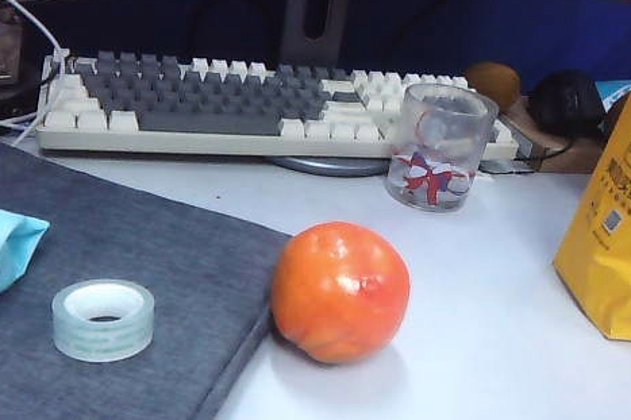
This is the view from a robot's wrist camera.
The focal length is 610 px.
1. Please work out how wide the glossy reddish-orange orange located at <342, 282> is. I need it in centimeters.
The glossy reddish-orange orange located at <342, 282>: about 7.0 cm.
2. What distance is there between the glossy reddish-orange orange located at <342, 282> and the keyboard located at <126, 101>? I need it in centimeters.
Just about 32.0 cm.
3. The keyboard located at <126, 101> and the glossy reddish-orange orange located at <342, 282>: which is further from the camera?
My answer is the keyboard.
